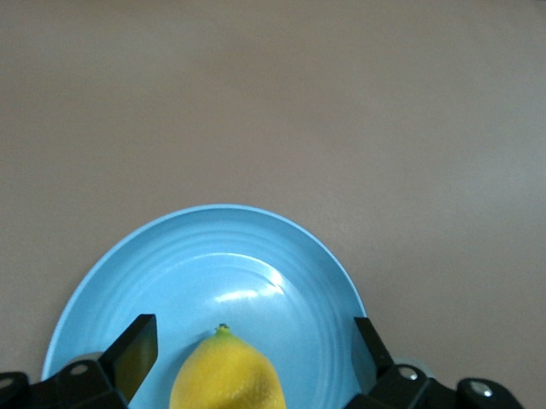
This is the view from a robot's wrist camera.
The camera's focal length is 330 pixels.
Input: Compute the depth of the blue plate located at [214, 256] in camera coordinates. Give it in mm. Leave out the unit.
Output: 228
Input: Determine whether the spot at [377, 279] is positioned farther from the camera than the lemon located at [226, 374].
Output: Yes
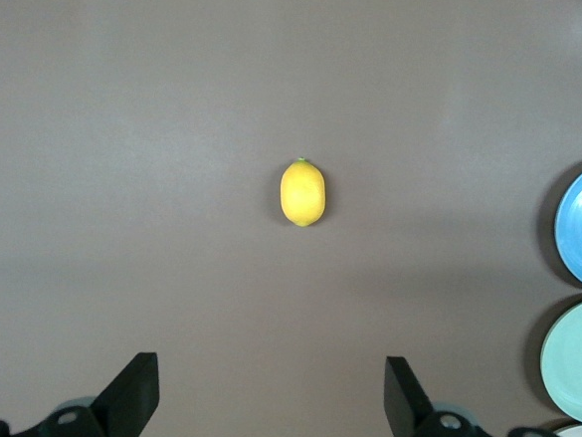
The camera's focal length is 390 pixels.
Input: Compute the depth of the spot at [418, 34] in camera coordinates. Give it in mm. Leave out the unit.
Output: 537
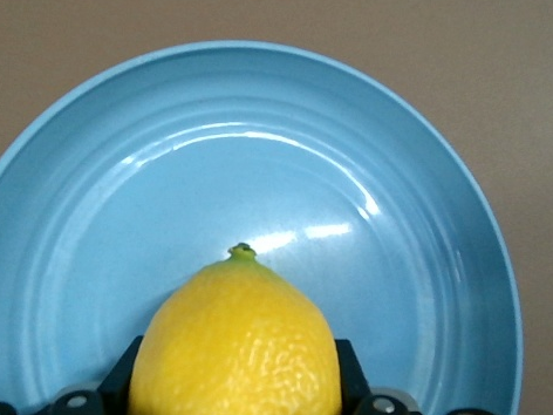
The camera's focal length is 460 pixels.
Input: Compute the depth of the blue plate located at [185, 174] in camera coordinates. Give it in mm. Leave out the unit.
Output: 170
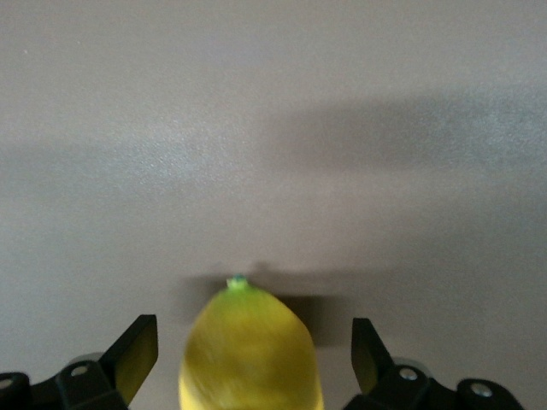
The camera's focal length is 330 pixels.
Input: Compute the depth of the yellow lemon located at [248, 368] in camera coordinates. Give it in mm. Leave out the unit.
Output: 128
